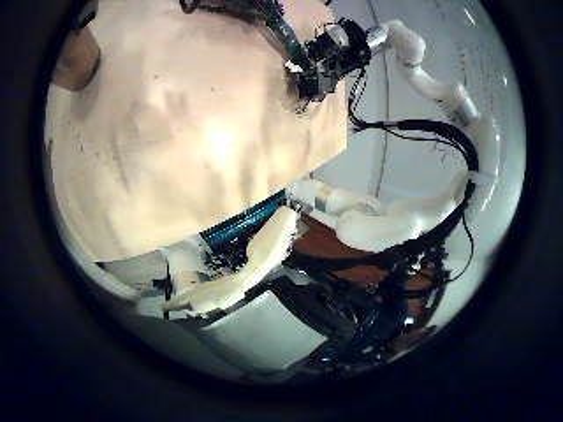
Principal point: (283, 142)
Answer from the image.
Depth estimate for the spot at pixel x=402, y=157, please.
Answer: around 79.8 cm
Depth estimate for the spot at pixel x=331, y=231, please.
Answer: around 140.1 cm
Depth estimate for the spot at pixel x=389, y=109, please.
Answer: around 80.3 cm
